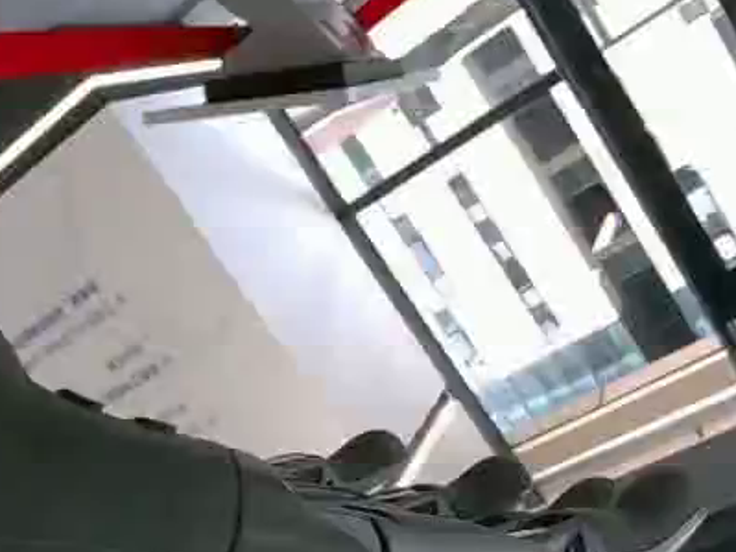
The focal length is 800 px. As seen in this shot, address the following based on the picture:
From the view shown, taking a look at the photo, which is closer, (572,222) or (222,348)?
(222,348)

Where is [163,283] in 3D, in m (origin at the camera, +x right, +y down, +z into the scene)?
(-0.660, 0.027, 2.764)

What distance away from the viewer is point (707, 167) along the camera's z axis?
317.6 centimetres

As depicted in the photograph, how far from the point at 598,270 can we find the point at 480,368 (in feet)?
2.53

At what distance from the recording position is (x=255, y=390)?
269.2 cm

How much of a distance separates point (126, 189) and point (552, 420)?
2222mm

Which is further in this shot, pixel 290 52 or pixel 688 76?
pixel 688 76

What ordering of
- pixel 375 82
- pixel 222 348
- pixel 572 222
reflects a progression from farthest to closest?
pixel 572 222 > pixel 222 348 > pixel 375 82

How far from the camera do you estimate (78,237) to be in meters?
2.81

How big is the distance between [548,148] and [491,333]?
3.066ft

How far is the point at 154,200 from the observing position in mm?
2787

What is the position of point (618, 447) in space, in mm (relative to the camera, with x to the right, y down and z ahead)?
(1189, 816, 3638)

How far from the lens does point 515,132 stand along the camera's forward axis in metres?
3.49

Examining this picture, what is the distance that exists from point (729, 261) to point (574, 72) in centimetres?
104.3

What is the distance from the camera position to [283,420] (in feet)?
8.77

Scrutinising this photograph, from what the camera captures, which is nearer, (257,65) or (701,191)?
(257,65)

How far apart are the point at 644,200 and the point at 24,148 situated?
235.4 cm

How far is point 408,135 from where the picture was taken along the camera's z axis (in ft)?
12.15

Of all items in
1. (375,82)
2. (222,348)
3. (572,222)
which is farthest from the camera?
(572,222)

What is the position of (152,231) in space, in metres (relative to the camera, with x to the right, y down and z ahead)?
(-0.699, -0.144, 2.782)

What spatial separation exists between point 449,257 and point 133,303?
60.39 inches

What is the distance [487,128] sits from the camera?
3519mm

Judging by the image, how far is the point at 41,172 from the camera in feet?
9.32
